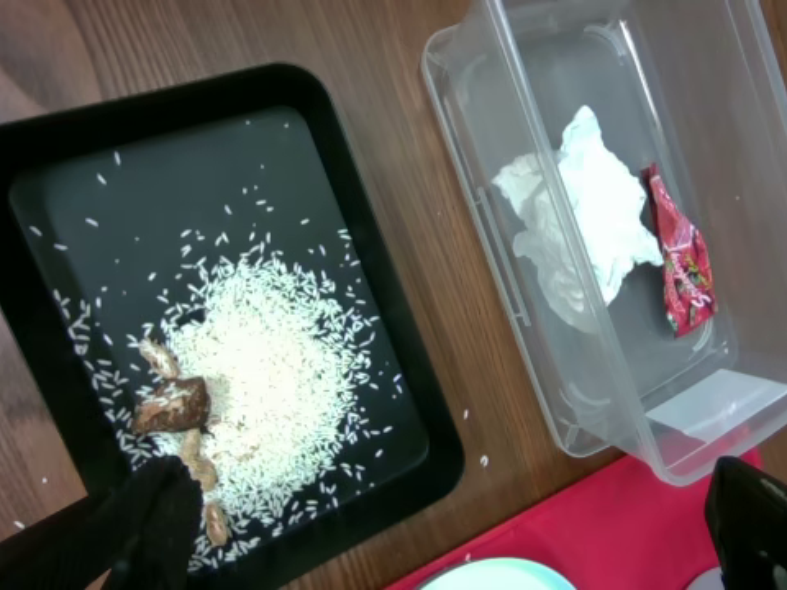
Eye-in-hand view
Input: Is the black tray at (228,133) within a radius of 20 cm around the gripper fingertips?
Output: No
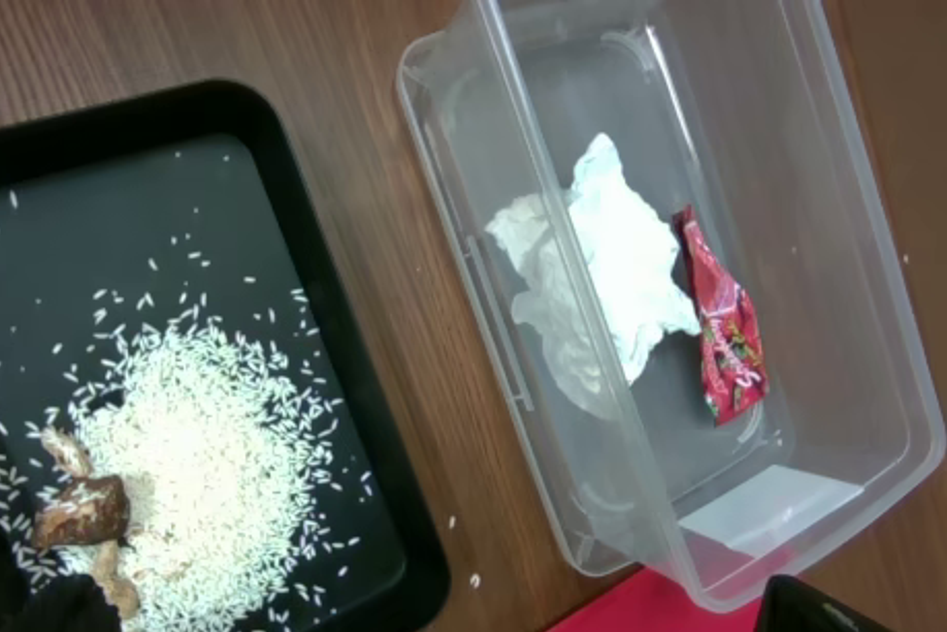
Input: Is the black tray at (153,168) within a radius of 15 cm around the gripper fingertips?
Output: No
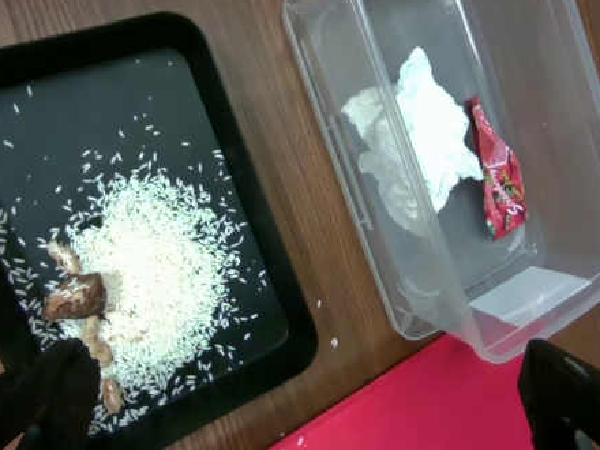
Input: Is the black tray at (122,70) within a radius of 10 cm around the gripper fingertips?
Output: No
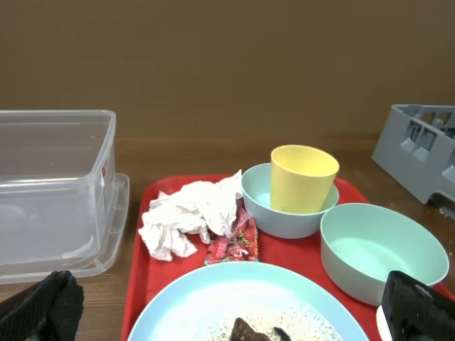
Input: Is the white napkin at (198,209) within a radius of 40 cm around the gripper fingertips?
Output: Yes
